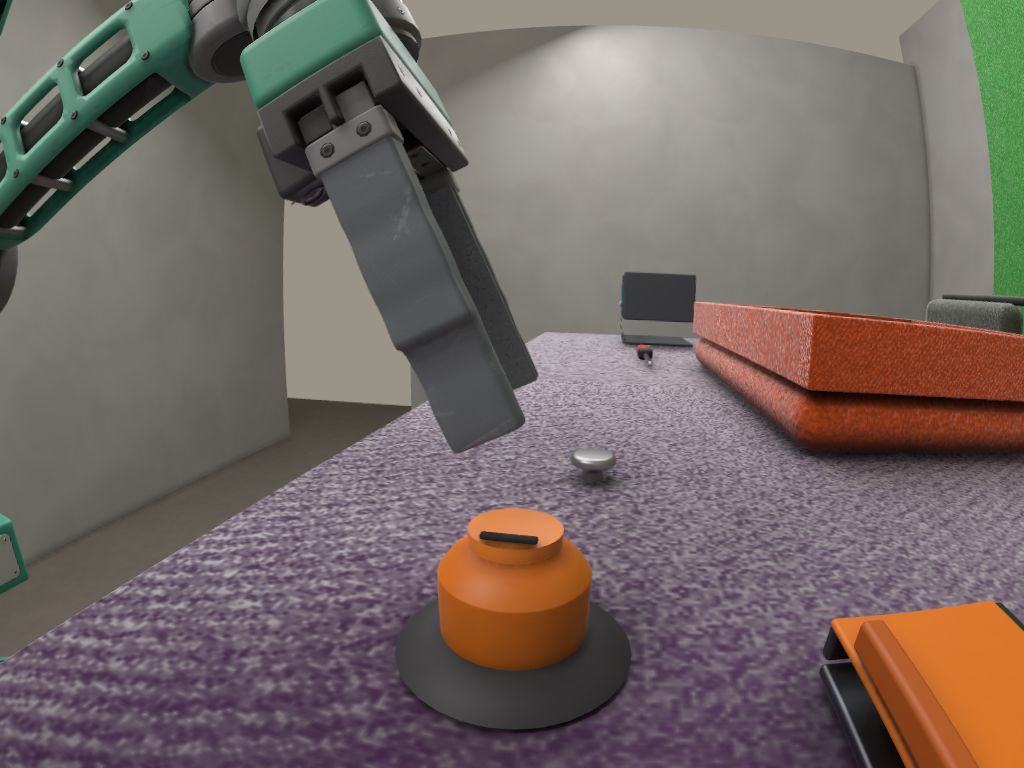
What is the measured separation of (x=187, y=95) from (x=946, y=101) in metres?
2.991

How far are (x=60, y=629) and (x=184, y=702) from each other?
0.079m

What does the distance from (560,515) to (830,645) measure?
0.177m

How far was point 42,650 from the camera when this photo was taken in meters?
0.122

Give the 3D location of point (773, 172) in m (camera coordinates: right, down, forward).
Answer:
(1.263, -1.022, 2.139)

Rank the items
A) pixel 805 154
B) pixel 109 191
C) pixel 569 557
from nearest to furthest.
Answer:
pixel 569 557, pixel 109 191, pixel 805 154

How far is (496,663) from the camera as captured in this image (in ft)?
0.476

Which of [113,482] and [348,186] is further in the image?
[113,482]

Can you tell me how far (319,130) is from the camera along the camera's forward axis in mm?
138

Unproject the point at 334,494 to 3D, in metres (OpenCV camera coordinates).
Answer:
(-0.113, 0.070, 0.312)

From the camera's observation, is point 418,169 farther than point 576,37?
No

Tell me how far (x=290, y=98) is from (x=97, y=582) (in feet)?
6.133

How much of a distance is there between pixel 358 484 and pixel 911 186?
2.937 metres

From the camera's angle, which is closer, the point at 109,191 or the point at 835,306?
the point at 109,191

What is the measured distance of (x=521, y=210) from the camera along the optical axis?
240.8cm

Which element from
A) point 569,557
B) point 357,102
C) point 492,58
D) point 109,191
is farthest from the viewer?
point 492,58

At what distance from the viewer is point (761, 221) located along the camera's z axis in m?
2.196

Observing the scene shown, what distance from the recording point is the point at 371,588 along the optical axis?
209mm

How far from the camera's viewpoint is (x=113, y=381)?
5.570 feet

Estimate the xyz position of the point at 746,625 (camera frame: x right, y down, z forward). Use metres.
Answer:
(0.094, 0.097, 0.178)

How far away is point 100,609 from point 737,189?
8.529 feet

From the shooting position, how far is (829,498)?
299mm

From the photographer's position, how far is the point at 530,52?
225.1 centimetres
